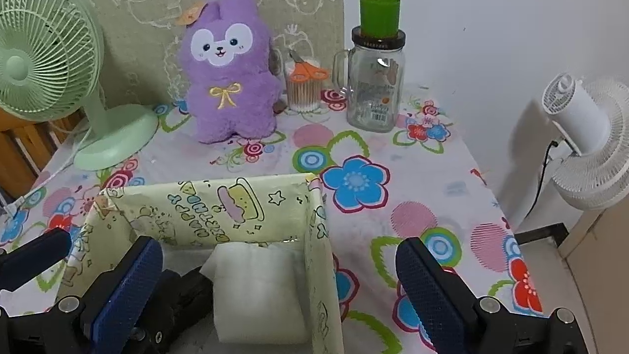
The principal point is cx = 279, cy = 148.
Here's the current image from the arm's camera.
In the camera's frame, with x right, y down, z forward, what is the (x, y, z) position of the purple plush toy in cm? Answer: (-7.4, -13.5, 39.9)
